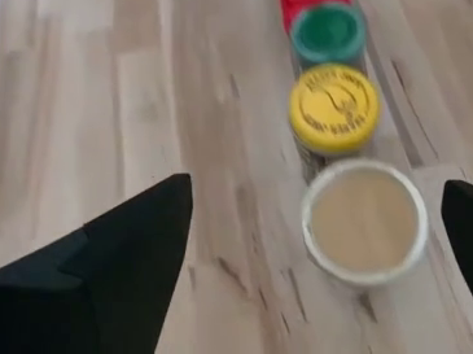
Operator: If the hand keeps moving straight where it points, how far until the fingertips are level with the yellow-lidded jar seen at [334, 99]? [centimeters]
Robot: Roughly 11.8 centimeters.
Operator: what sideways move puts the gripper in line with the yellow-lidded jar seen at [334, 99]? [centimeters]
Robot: Right: 1.8 centimeters.
